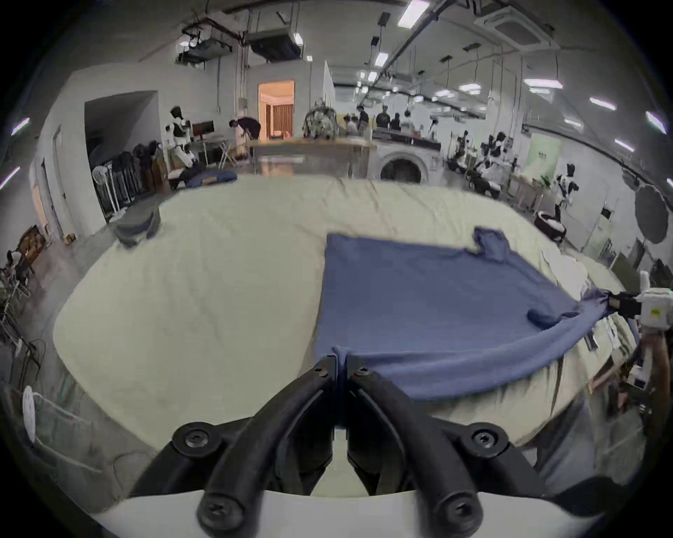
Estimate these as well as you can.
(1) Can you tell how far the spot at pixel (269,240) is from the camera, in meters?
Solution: 0.45 m
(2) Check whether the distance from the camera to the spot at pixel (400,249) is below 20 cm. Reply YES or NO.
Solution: NO
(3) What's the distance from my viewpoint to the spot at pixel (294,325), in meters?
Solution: 0.29 m
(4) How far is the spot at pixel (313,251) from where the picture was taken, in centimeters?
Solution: 44 cm
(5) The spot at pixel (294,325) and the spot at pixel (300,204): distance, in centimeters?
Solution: 46 cm
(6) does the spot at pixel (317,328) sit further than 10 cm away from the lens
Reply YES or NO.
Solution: YES
